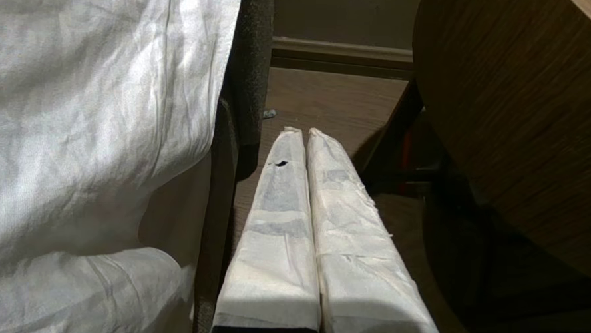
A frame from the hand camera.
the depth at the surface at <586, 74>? around 0.214 meters
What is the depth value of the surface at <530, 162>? around 0.273 meters
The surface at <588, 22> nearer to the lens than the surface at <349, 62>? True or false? true
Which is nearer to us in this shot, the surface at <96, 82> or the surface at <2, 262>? the surface at <2, 262>
